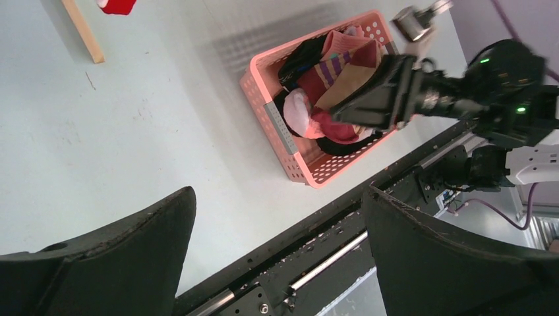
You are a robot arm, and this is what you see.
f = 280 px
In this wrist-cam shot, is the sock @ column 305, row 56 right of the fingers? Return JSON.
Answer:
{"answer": true}
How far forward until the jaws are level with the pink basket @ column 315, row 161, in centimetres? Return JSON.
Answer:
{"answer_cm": 23.9}
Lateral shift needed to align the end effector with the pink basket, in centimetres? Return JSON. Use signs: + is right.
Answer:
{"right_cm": 6.4}
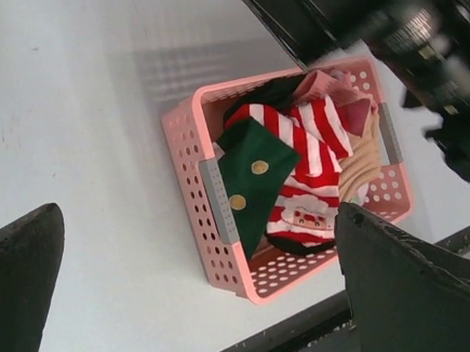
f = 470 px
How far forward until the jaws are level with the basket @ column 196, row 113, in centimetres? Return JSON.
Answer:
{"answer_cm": 21.6}
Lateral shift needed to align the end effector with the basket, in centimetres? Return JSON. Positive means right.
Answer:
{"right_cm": -0.4}
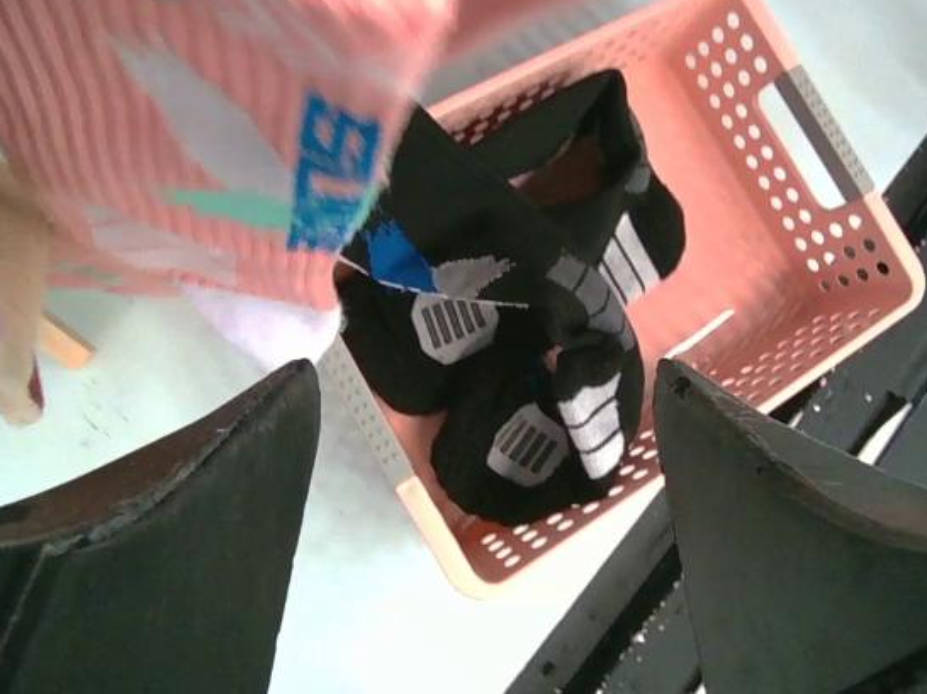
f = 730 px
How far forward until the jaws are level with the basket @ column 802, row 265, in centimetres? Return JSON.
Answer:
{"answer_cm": 21.8}
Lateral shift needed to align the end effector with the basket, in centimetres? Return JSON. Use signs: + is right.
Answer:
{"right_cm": 19.5}
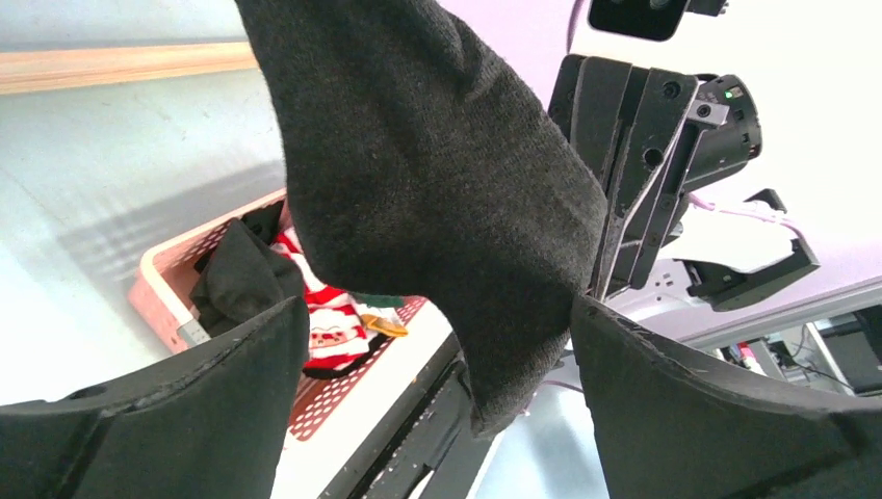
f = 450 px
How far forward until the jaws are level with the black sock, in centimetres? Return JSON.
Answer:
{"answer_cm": 2.5}
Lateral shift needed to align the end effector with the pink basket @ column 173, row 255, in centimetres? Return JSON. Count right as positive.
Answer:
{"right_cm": -23.5}
